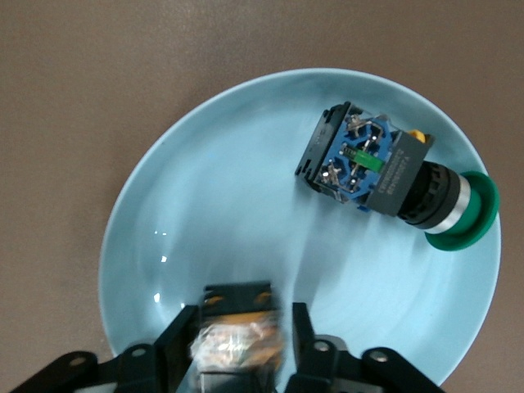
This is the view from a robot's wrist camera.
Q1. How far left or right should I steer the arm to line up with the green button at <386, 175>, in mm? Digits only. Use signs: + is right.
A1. 57

